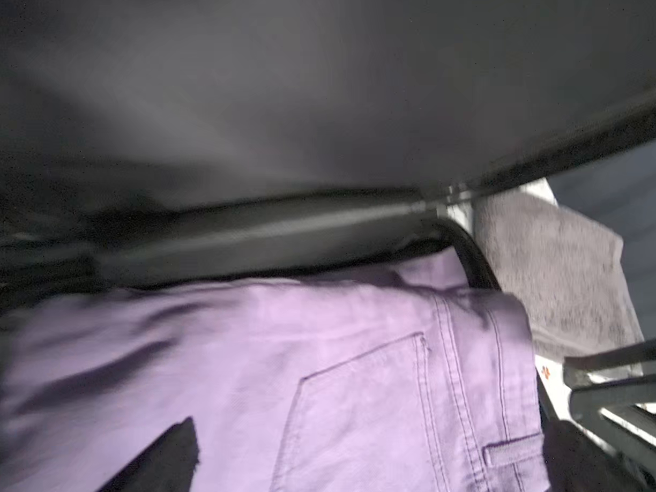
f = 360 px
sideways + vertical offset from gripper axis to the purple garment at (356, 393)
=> left: 7 millimetres and down: 122 millimetres
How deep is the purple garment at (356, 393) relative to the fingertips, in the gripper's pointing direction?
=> 122 millimetres
